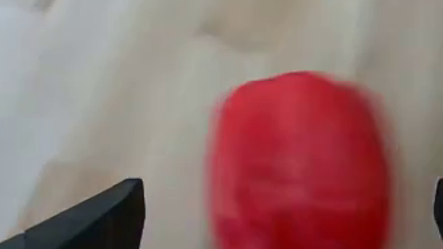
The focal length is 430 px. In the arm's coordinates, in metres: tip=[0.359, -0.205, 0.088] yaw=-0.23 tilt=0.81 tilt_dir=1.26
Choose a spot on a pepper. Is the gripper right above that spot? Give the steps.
Pepper: pixel (303, 184)
Spot straight below the gripper: (270, 238)
Error right in the picture ≈ 0.013 m
Error up in the picture ≈ 0.019 m
Picture right, in the arm's axes = (cos(yaw), sin(yaw)) = (cos(-0.23), sin(-0.23)) = (0.974, -0.228)
Picture up, in the arm's axes = (-sin(yaw), cos(yaw)) = (0.228, 0.974)
Move = error right · picture right + error up · picture up = 0.013 · (0.974, -0.228) + 0.019 · (0.228, 0.974) = (0.017, 0.016) m
New position = tip + move = (0.359, -0.205) + (0.017, 0.016) = (0.376, -0.189) m
Length of the move = √(0.017² + 0.016²) = 0.023 m
Lined up (within 0.02 m)? 0.023 ≥ 0.02, so no
